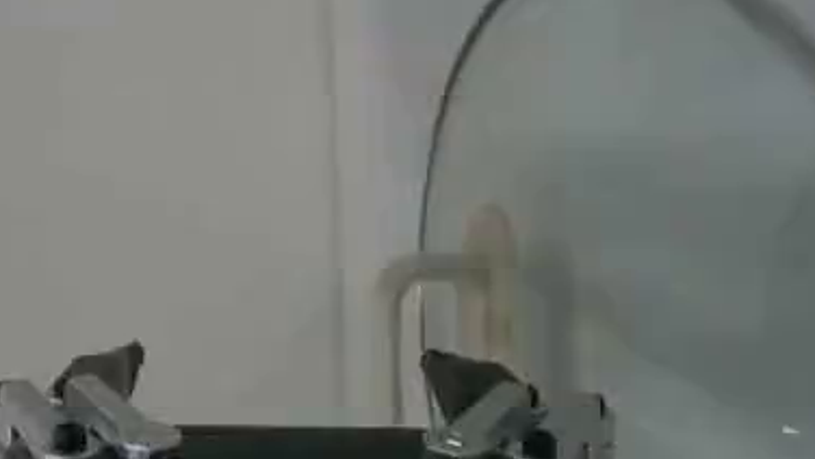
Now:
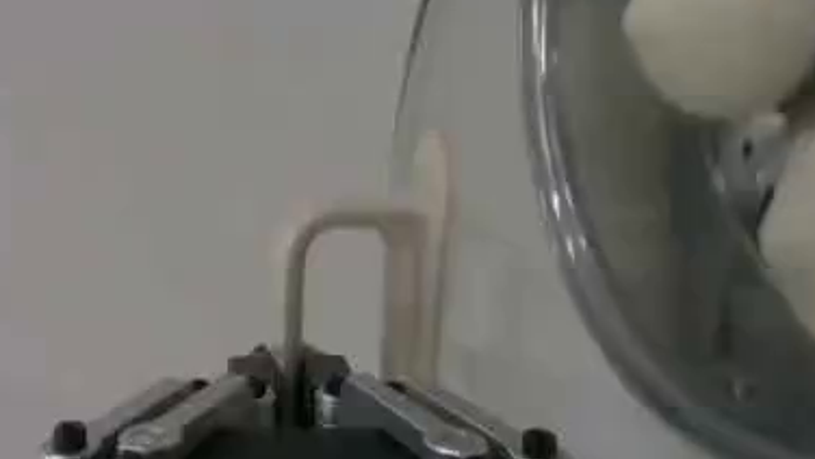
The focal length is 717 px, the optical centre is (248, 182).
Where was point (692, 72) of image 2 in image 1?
out of view
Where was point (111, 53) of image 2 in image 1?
out of view
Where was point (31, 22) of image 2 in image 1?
out of view
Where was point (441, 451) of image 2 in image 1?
on the gripper
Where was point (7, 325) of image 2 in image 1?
out of view
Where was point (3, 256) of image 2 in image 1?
out of view
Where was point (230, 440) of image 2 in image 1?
on the gripper
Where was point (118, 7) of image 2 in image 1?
out of view
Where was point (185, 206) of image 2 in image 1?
out of view
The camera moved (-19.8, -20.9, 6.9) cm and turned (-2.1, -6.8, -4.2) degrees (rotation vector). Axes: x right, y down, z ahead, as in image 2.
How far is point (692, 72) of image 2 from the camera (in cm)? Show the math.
Match in image 1: out of view, so can't triangulate
Depth ~ 24.9 cm
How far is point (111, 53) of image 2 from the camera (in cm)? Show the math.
Match in image 1: out of view, so can't triangulate
Depth ~ 51.8 cm
